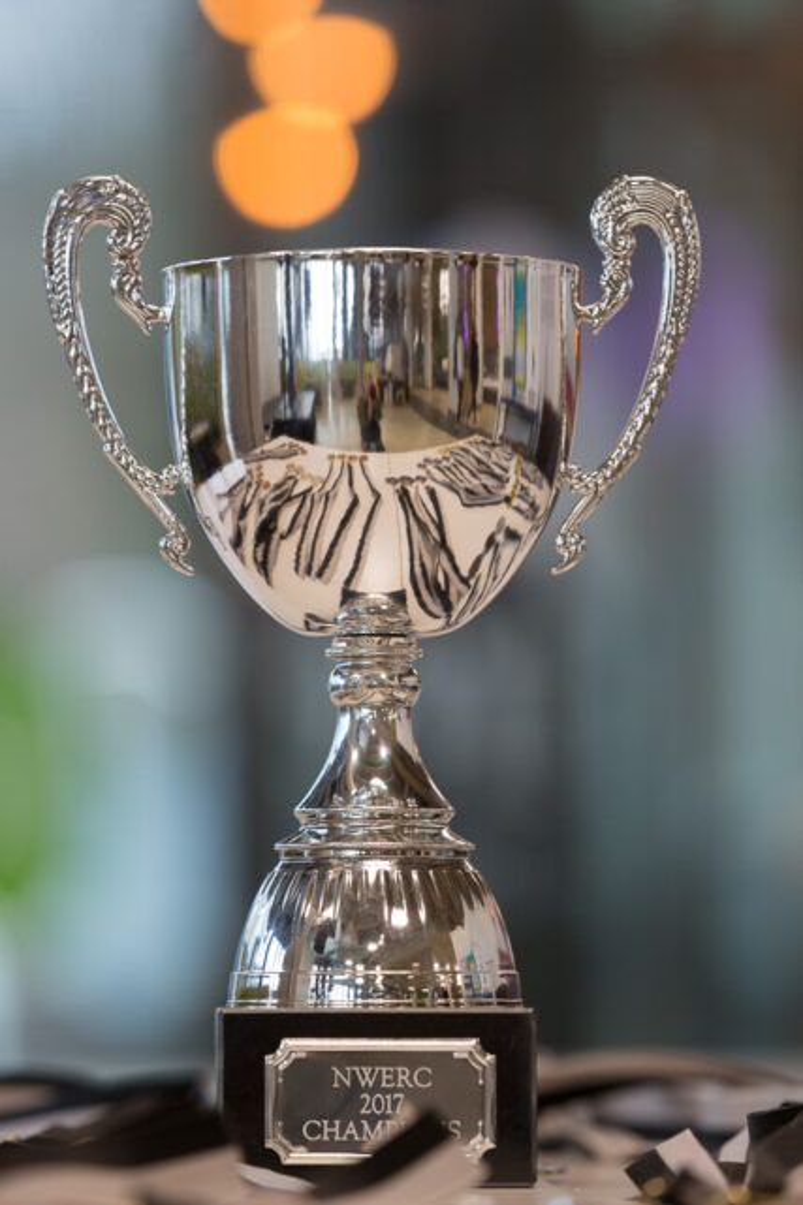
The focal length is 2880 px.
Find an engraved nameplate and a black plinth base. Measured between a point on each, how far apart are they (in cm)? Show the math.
Engraved nameplate: at (375, 1095), depth ≈ 89.5 cm
Black plinth base: at (407, 1076), depth ≈ 89.7 cm
Offset in the image plane ≈ 1.1 cm
Depth offset = 89.7 - 89.5 = 0.2 cm
Total distance = √(offset in the image plane² + depth offset²) = √(1.1² + 0.2²) = 1.1 cm
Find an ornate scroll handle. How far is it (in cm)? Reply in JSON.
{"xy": [130, 299], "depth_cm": 97.9}
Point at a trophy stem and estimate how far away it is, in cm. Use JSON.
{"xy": [373, 860], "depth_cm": 93.8}
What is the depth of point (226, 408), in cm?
93.6
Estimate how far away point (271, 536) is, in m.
0.942
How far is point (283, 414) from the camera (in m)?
0.923
